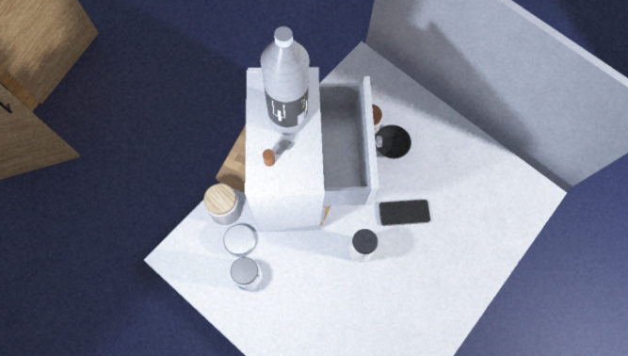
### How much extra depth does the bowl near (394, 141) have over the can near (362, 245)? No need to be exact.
0.2 metres

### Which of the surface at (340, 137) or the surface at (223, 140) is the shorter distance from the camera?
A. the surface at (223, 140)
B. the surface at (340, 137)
B. the surface at (340, 137)

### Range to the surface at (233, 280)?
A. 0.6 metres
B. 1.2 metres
B. 1.2 metres

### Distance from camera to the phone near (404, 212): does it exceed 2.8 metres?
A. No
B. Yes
A. No

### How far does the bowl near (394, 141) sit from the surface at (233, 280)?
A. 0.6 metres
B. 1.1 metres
A. 0.6 metres

